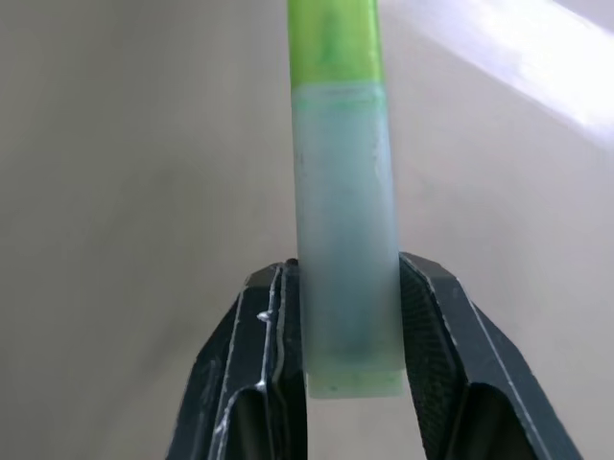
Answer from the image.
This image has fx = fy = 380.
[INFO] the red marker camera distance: not in frame
[INFO] the spot at (318,349) depth (from camera): 8.3 centimeters
[INFO] the spot at (329,199) z-depth: 8.5 centimeters
